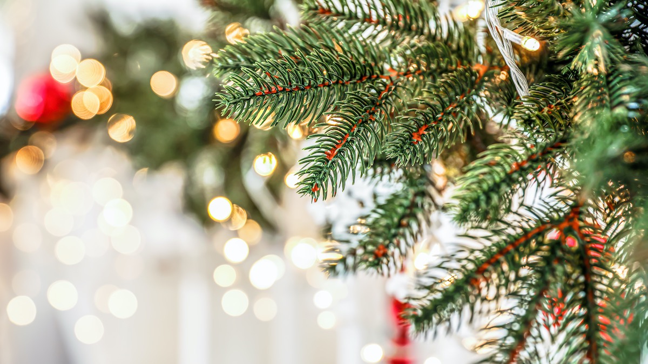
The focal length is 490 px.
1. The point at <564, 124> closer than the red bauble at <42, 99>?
Yes
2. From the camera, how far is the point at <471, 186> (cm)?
26.2 centimetres
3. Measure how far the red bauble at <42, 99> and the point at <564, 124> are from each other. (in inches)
24.6 inches
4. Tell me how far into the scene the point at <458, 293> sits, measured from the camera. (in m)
0.284 metres
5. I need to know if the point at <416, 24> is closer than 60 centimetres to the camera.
Yes
